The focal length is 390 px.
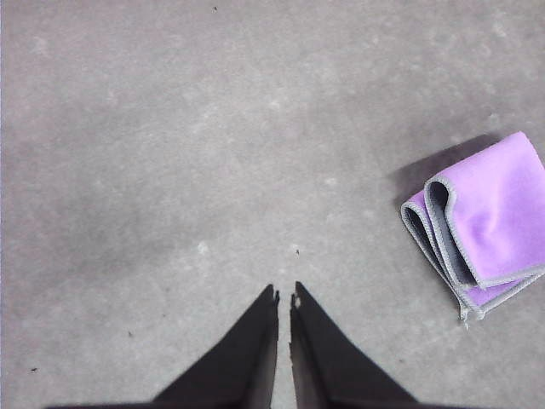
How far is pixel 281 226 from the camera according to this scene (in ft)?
1.106

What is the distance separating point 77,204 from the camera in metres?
0.325

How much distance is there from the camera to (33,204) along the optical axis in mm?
321

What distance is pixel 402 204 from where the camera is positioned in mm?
352

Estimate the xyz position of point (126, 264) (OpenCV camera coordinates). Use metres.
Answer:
(-0.129, 0.050, 0.318)

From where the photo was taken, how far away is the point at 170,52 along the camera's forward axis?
1.188 feet

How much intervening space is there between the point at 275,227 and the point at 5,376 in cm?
23.6

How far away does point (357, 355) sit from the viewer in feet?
0.274

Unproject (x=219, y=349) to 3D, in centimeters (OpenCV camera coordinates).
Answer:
(-1.4, 3.2, 8.5)

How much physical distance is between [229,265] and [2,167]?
0.679ft

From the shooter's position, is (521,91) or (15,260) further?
(521,91)

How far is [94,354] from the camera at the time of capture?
0.990ft

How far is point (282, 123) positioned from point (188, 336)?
0.201 m

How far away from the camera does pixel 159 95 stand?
13.85 inches

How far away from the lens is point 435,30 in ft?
1.294

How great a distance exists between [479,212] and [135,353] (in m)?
0.303

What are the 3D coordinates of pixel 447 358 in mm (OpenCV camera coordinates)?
(138, 130, 327)

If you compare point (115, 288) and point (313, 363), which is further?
point (115, 288)

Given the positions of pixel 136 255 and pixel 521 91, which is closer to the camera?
pixel 136 255

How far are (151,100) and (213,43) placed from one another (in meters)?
0.080

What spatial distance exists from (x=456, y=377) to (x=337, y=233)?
0.501 feet

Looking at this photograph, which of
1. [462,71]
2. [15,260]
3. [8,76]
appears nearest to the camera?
[15,260]

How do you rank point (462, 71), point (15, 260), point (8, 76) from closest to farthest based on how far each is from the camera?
1. point (15, 260)
2. point (8, 76)
3. point (462, 71)
